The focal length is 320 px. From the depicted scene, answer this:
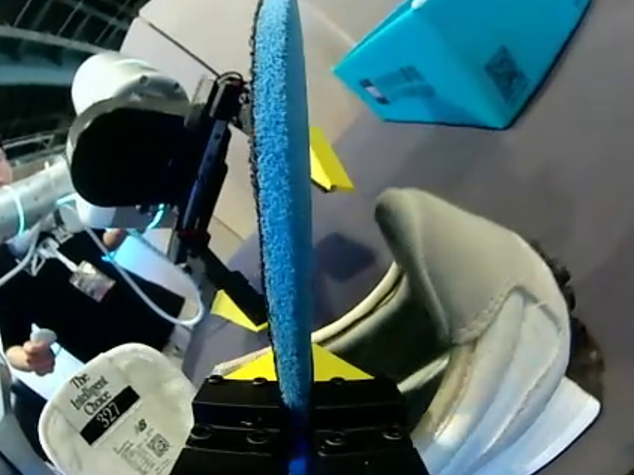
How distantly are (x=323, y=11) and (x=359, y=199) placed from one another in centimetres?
153.8

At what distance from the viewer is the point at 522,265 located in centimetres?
7.7

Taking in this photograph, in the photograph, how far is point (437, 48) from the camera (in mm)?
227

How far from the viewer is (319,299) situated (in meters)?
0.343

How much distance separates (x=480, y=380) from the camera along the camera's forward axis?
0.232 ft

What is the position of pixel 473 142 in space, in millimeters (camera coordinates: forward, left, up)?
(287, -162, 97)

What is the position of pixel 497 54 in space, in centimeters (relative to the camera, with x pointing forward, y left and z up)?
(22.0, -16.9, 16.7)

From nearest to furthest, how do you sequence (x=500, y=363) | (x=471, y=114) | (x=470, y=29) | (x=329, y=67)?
(x=500, y=363) < (x=470, y=29) < (x=471, y=114) < (x=329, y=67)

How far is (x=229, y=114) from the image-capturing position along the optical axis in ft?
0.605

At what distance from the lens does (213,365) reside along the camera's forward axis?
1.509 feet

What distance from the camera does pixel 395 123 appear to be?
508mm

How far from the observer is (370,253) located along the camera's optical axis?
32.2cm

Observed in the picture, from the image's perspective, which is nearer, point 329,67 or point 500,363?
point 500,363

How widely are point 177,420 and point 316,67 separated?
5.490 ft

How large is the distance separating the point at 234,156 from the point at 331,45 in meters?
0.803

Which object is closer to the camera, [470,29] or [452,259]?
[452,259]

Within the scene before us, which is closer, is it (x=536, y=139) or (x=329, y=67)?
(x=536, y=139)

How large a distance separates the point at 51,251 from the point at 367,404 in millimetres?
1035

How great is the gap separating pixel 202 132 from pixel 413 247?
163mm

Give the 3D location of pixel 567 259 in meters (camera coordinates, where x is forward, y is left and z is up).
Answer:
(0.138, -0.143, -0.013)

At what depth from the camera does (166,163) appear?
184 mm

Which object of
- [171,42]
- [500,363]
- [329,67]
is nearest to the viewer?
[500,363]

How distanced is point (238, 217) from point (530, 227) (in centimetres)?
177.0
